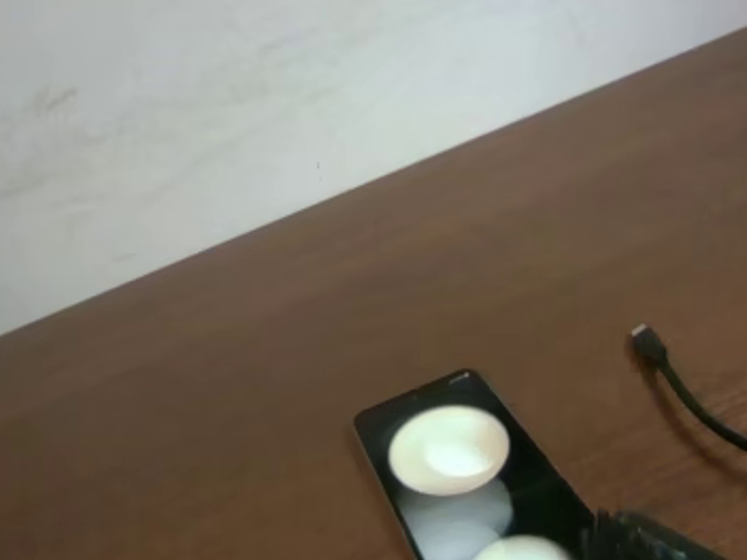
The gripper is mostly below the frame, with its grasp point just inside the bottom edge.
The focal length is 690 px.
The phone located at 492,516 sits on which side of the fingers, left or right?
Going by the photo, right.
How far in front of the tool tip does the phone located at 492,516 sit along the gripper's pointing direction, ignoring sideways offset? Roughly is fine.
15 centimeters in the pointing direction.
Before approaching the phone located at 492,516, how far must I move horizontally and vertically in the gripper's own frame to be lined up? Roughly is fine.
You'd move 9 centimeters to the right and 14 centimeters down.
